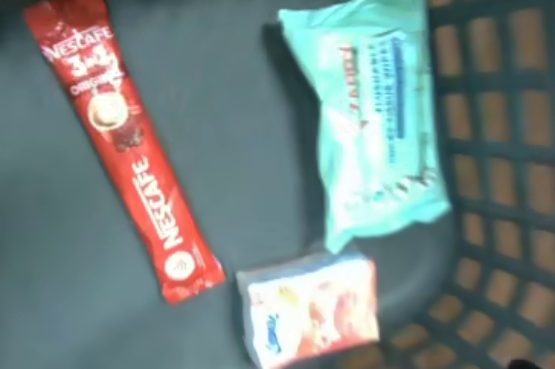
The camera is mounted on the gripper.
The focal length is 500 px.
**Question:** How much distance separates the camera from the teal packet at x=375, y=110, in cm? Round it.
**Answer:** around 26 cm

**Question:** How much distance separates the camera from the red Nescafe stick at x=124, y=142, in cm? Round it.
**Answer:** around 24 cm

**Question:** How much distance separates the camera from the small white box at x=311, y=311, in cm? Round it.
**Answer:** around 28 cm

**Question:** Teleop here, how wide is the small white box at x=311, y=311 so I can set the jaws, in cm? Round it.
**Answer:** around 6 cm

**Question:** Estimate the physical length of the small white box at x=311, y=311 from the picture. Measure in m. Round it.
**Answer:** around 0.08 m

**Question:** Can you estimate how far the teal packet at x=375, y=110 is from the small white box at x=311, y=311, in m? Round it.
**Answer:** around 0.11 m

